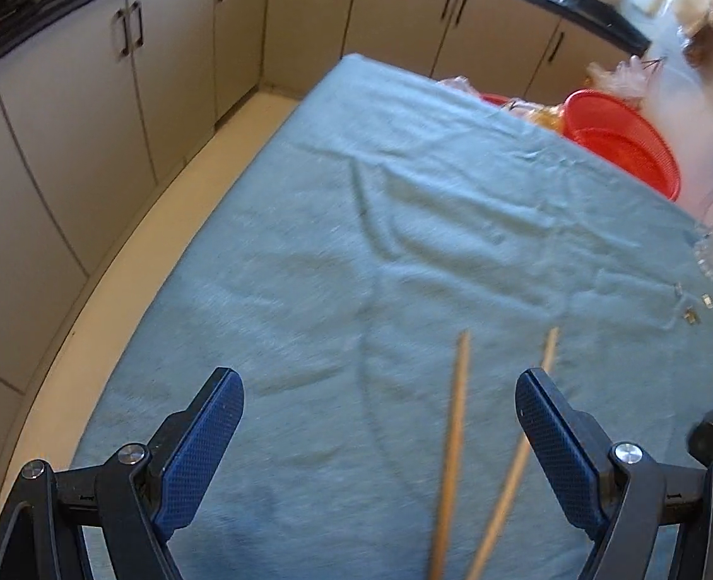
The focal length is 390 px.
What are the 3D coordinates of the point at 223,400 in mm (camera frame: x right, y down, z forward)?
(-38, 32, 103)

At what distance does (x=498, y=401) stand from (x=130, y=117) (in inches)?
42.44

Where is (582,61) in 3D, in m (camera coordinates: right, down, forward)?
(0.809, -0.819, 1.045)

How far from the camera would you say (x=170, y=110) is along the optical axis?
1.021m

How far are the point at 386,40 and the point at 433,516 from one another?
1494 mm

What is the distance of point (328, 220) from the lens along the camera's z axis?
12.30 inches

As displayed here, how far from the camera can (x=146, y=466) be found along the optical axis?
0.229 feet

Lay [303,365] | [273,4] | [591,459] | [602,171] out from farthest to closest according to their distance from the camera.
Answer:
1. [273,4]
2. [602,171]
3. [303,365]
4. [591,459]

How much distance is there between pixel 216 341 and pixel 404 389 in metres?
0.128

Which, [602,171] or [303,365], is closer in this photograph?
[303,365]

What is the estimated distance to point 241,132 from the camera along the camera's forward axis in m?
1.428

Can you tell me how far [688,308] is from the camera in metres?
0.350

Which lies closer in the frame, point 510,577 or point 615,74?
point 510,577

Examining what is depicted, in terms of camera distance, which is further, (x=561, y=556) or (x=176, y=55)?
(x=176, y=55)

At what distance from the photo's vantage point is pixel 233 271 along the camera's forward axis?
27.2cm

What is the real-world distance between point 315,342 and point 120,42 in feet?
3.001

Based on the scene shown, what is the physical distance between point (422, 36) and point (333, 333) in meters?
1.354

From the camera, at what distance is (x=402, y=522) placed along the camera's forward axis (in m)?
0.204

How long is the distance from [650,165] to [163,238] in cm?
141.4

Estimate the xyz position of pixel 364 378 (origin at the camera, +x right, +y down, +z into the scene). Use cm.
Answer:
(0.5, 5.8, 25.0)

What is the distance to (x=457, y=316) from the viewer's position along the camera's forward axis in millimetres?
288

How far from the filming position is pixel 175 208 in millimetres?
1186

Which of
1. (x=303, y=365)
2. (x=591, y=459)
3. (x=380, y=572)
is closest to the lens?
(x=591, y=459)
